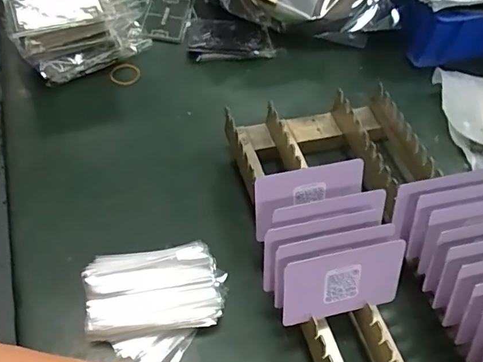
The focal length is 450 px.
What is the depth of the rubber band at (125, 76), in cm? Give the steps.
Edge pixels: (109, 74), (141, 74)
Physical size ~ 3.5 cm
Size in pixels = 141 - 109 = 32 px
Distance = focal length * physical size / size in pixels = 450 * 3.5 / 32 = 49.2 cm
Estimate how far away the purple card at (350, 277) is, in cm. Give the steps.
Edge pixels: (283, 296), (401, 268)
Physical size ~ 8.2 cm
Size in pixels = sqrt((401 - 283)**2 + (296 - 268)**2) = 121 px
Distance = focal length * physical size / size in pixels = 450 * 8.2 / 121 = 30.5 cm
